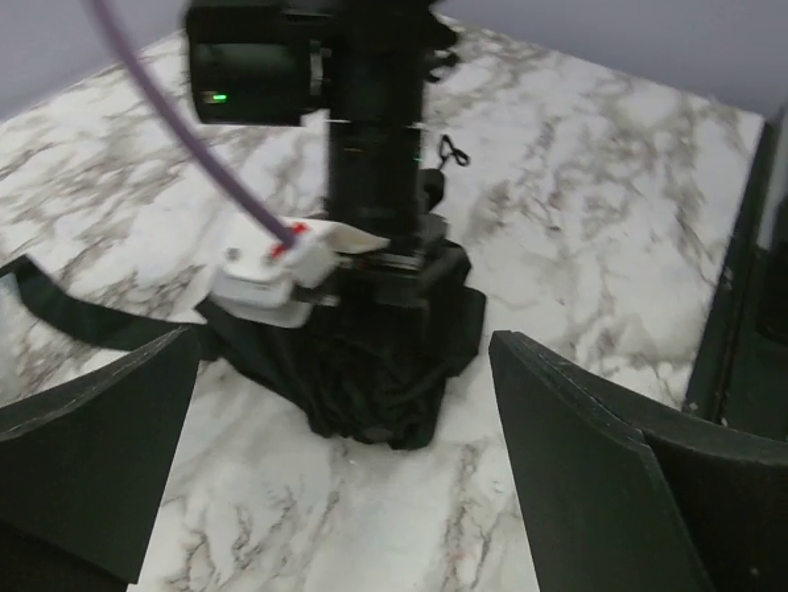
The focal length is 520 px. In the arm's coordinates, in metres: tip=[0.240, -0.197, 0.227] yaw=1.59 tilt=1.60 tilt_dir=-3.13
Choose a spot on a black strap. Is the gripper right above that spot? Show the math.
Black strap: pixel (64, 304)
Spot straight below the gripper: (348, 548)
Gap right in the picture ≈ -0.232 m
Gap up in the picture ≈ 0.175 m
Picture right, in the arm's axes = (cos(yaw), sin(yaw)) = (cos(1.59), sin(1.59)) = (-0.019, 1.000)
Picture up, in the arm's axes = (-sin(yaw), cos(yaw)) = (-1.000, -0.019)
Move = gap right × picture right + gap up × picture up = -0.232 × (-0.019, 1.000) + 0.175 × (-1.000, -0.019) = (-0.171, -0.235) m
Target = tip + move = (0.240, -0.197) + (-0.171, -0.235) = (0.069, -0.432) m
Length of the move = √((-0.171)² + (-0.235)²) = 0.291 m
Lined up (within 0.02 m)? 0.291 ≥ 0.02, so no
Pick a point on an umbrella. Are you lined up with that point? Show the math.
Umbrella: pixel (366, 356)
Spot straight below the gripper: (348, 548)
Gap right in the picture ≈ 0.009 m
Gap up in the picture ≈ 0.085 m
Picture right, in the arm's axes = (cos(yaw), sin(yaw)) = (cos(1.59), sin(1.59)) = (-0.019, 1.000)
Picture up, in the arm's axes = (-sin(yaw), cos(yaw)) = (-1.000, -0.019)
Move = gap right × picture right + gap up × picture up = 0.009 × (-0.019, 1.000) + 0.085 × (-1.000, -0.019) = (-0.085, 0.007) m
Target = tip + move = (0.240, -0.197) + (-0.085, 0.007) = (0.155, -0.190) m
Length of the move = √((-0.085)² + 0.007²) = 0.085 m
Lined up (within 0.02 m)? 0.085 ≥ 0.02, so no
